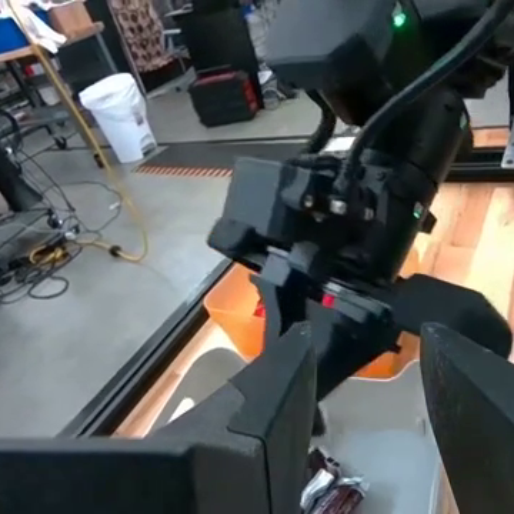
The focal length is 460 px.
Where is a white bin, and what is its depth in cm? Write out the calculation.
Pixel: (112, 99)
Edges: (101, 130), (145, 106)
Size in pixels = √((145 - 101)² + (130 - 106)²) = 50 px
Actual size ≈ 40.4 cm
Distance from the camera = focal length × actual size / size in pixels = 460 × 40.4 / 50 = 371.7 cm
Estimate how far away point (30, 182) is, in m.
3.746
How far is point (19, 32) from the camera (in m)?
3.198
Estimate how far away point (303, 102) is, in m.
4.317
